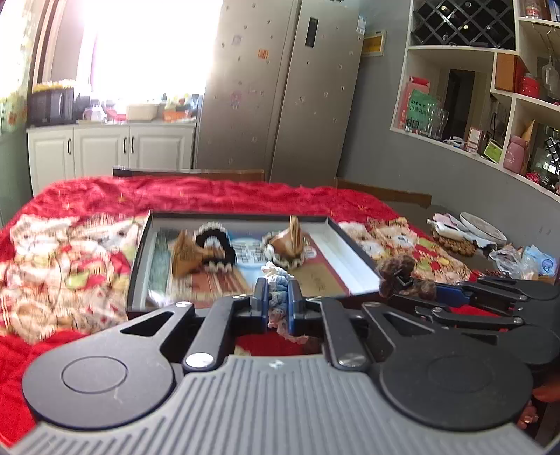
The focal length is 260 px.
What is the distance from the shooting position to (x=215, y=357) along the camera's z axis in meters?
0.060

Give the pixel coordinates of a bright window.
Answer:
[147, 46]

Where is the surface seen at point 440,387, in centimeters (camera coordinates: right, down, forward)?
(3.8, 3.8, 4.2)

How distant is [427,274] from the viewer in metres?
0.422

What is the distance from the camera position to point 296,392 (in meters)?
0.048

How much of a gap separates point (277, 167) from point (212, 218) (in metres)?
1.187

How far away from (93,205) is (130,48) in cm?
196.9

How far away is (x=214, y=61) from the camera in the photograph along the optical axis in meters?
1.158

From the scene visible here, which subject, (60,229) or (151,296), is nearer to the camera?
(151,296)

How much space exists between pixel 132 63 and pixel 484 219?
99.68 inches

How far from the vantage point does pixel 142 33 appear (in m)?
1.504

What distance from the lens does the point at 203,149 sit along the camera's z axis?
137.4 cm

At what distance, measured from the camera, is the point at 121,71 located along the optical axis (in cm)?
160.0

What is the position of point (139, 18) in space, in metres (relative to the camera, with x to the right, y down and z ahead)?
(-1.140, -1.682, 1.420)

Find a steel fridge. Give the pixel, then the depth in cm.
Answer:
(284, 91), 135.4 cm

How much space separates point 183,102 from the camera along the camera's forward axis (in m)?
1.673

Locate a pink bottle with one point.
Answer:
(515, 158)

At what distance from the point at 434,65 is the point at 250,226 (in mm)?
1553

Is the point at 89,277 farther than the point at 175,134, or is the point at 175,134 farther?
the point at 175,134

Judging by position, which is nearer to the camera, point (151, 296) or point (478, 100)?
point (151, 296)
